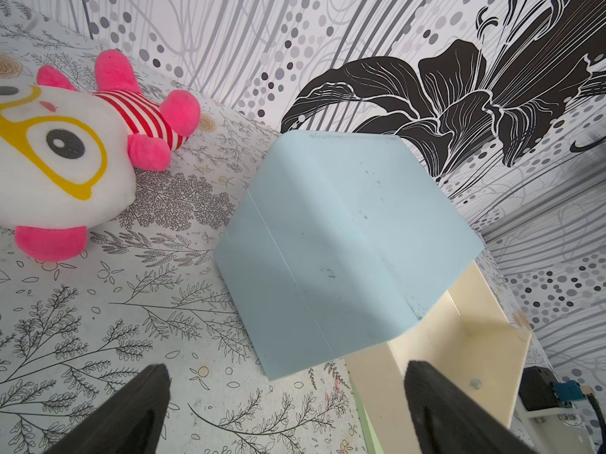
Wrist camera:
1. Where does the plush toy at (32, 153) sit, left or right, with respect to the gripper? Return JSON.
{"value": "left"}
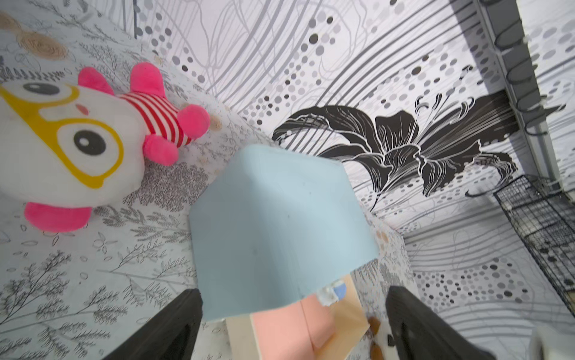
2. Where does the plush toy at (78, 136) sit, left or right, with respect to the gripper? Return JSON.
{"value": "left"}
